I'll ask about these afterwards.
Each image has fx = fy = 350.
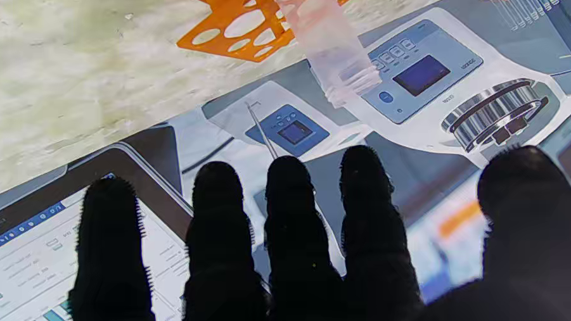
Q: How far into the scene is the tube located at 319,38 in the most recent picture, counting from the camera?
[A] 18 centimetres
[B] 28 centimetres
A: [A] 18 centimetres
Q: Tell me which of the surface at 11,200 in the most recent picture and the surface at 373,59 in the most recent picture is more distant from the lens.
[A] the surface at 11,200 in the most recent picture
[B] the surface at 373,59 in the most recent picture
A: [B] the surface at 373,59 in the most recent picture
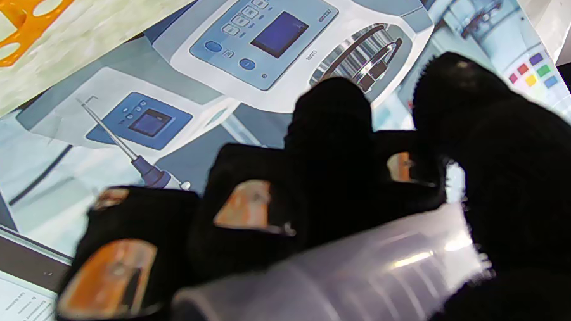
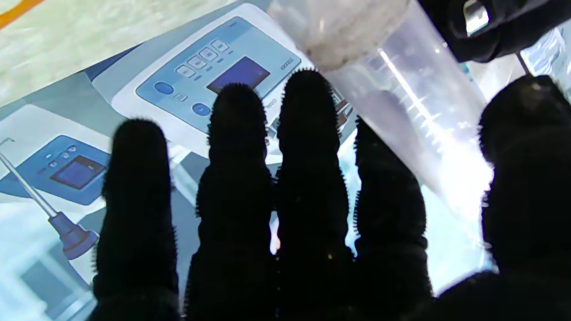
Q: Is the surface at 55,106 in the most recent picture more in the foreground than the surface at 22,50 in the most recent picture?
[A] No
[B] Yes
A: [A] No
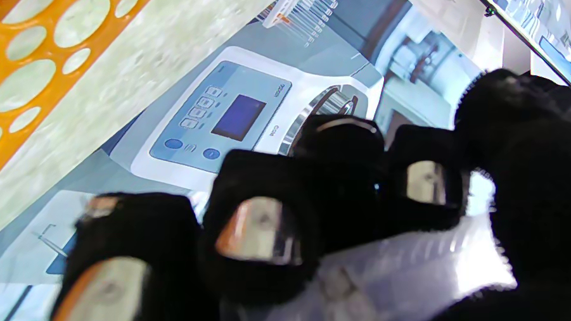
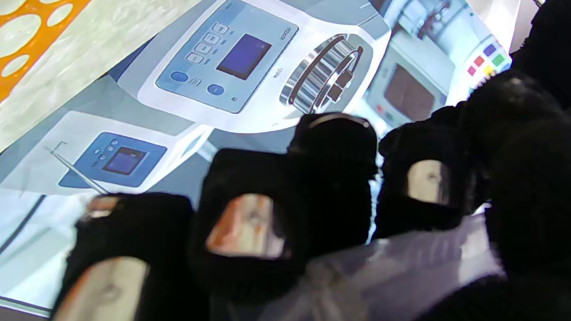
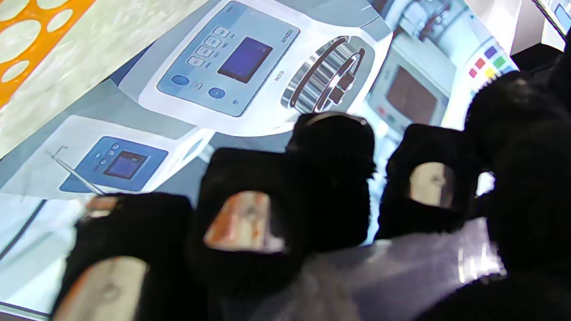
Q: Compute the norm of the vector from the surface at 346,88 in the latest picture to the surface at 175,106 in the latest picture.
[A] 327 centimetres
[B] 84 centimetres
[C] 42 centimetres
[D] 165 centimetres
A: [C] 42 centimetres
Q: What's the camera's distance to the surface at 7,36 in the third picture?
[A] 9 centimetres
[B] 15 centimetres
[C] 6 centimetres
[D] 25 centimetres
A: [D] 25 centimetres
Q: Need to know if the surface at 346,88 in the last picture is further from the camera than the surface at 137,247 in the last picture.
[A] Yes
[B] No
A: [A] Yes
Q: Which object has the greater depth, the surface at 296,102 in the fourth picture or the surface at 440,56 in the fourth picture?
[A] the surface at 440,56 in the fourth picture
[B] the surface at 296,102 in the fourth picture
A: [A] the surface at 440,56 in the fourth picture
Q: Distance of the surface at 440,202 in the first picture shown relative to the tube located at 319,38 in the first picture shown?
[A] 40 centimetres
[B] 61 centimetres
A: [B] 61 centimetres
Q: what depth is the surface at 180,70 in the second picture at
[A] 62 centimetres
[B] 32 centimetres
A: [A] 62 centimetres
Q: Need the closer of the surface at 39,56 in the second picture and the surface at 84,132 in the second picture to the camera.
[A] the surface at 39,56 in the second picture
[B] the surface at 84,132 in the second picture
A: [A] the surface at 39,56 in the second picture
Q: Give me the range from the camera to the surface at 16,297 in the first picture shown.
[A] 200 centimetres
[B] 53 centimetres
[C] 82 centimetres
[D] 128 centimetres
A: [B] 53 centimetres
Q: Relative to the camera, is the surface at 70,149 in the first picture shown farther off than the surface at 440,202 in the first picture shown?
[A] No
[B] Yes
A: [A] No
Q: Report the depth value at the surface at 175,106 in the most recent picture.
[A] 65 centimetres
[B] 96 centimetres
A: [A] 65 centimetres
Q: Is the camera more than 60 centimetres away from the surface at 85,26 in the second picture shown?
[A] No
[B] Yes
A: [A] No
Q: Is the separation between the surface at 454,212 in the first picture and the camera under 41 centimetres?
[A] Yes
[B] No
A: [B] No
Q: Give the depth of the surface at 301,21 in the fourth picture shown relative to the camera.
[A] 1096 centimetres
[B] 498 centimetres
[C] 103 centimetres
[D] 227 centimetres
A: [C] 103 centimetres
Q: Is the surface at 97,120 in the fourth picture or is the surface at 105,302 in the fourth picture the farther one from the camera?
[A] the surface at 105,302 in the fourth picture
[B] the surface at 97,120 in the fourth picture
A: [B] the surface at 97,120 in the fourth picture
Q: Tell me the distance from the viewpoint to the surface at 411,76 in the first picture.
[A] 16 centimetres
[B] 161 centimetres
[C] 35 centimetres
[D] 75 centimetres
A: [D] 75 centimetres
